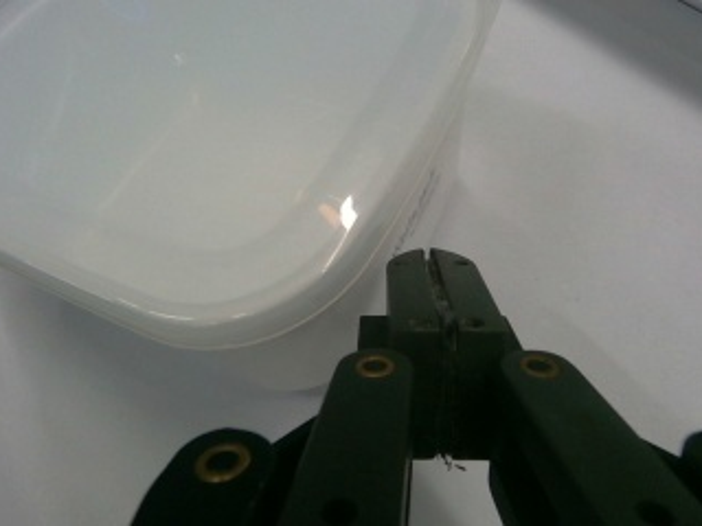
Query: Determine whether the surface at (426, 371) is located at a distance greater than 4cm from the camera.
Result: yes
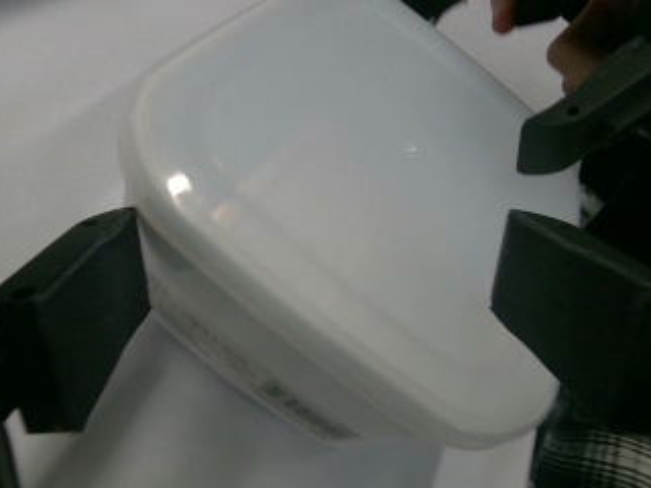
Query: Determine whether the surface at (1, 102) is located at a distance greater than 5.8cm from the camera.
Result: yes
